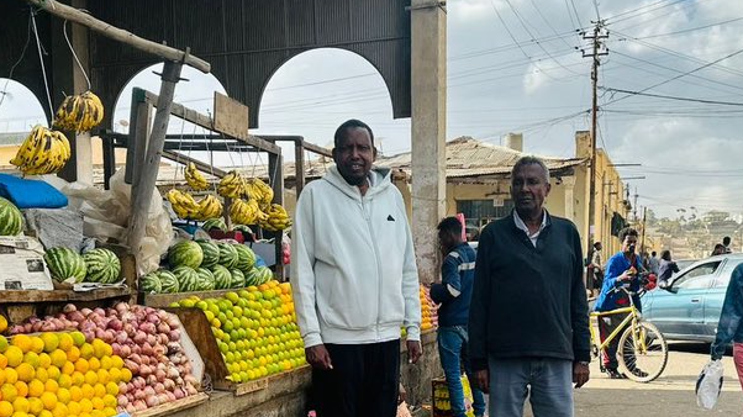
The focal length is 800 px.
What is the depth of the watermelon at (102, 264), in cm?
527.7
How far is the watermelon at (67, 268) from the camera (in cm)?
494.9
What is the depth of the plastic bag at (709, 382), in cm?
602.7
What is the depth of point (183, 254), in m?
6.34
